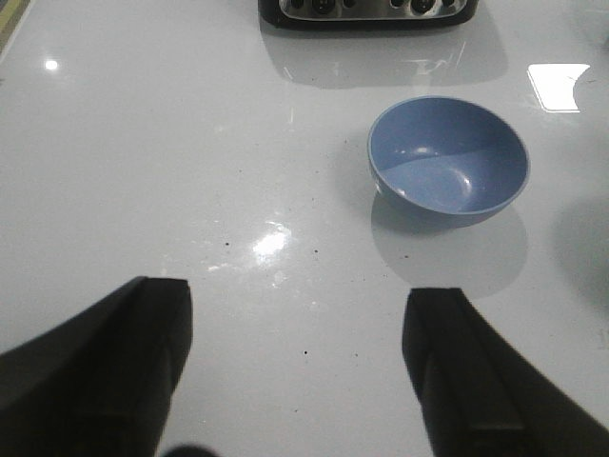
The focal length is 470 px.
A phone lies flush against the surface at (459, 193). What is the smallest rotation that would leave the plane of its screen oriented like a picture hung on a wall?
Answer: 87°
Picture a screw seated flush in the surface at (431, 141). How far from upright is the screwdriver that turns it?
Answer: 50°
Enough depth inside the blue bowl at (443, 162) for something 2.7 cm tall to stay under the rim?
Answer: yes
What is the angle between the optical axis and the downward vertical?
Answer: 33°
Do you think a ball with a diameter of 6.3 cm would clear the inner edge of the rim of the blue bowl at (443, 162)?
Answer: yes
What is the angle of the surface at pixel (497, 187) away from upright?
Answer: 27°
